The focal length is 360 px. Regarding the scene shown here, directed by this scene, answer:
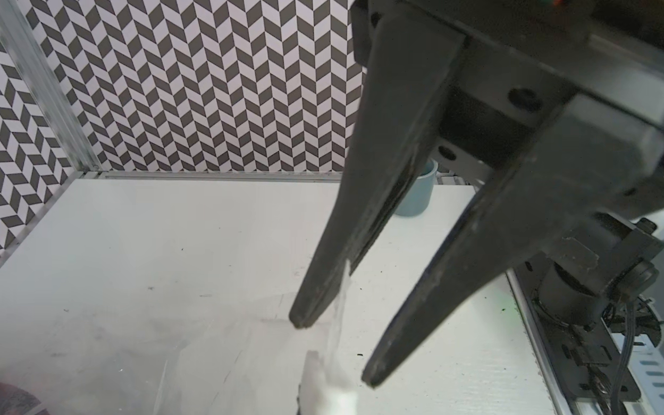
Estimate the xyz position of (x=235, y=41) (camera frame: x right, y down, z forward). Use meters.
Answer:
(-0.145, -0.232, 0.511)

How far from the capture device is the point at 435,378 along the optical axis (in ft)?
1.255

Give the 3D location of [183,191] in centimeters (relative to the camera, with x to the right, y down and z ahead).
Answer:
(-25.1, -2.5, 57.2)

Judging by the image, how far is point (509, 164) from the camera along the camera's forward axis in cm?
8.0

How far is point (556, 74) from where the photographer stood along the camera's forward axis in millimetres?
70

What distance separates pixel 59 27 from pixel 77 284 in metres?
0.362

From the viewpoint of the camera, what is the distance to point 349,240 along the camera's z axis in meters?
0.091

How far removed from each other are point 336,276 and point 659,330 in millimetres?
480

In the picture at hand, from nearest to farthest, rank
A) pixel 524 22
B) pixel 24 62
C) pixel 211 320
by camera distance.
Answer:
pixel 524 22, pixel 211 320, pixel 24 62

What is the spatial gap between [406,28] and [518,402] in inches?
15.59

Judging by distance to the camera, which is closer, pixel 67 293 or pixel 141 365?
pixel 141 365

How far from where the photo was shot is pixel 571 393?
1.221 feet

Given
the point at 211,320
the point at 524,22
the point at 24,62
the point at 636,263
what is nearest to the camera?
the point at 524,22

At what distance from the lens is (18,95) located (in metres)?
0.494

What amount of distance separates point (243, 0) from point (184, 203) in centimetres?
29.9

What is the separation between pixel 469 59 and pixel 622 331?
46.0 cm

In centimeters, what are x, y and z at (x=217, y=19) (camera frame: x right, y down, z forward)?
(-16.6, -25.5, 48.8)

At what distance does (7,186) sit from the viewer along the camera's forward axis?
0.485m

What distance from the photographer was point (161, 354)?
38.3 cm

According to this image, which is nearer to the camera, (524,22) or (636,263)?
(524,22)

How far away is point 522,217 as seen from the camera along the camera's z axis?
77 mm

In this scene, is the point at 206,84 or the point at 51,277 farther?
the point at 206,84

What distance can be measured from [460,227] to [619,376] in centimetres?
38.8
